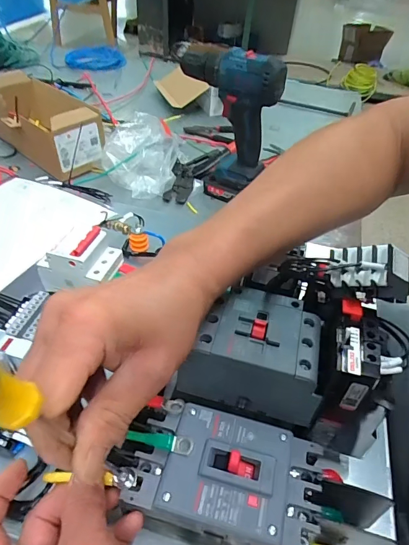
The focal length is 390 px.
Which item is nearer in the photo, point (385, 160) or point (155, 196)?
point (385, 160)

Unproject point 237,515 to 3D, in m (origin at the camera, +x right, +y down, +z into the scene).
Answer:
(0.021, 0.153, 0.247)

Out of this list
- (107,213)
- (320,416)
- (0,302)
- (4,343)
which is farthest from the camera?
(107,213)

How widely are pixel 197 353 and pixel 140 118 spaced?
512mm

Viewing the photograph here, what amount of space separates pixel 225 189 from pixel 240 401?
15.70 inches

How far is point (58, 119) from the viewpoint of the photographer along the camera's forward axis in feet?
1.997

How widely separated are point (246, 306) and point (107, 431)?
0.484 feet

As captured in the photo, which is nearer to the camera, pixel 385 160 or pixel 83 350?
pixel 83 350

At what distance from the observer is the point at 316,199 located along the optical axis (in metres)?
0.313

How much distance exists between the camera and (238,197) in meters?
0.309

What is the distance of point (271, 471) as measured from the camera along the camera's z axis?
26.4 centimetres

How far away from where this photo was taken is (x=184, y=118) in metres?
0.868

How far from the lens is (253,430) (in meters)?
0.287

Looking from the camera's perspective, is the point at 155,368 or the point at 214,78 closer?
the point at 155,368

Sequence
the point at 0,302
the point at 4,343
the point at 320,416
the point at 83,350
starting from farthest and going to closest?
the point at 0,302, the point at 4,343, the point at 320,416, the point at 83,350

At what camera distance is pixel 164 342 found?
22.0 cm

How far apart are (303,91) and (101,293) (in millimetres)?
994

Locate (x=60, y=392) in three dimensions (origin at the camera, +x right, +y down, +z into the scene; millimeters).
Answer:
(-69, 58, 188)

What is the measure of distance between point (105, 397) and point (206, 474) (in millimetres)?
100

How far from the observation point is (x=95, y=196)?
0.605 meters

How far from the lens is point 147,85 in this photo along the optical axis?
1009mm

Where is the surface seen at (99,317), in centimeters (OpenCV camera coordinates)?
(-5.4, 2.3, 20.3)

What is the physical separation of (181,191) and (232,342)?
408 millimetres
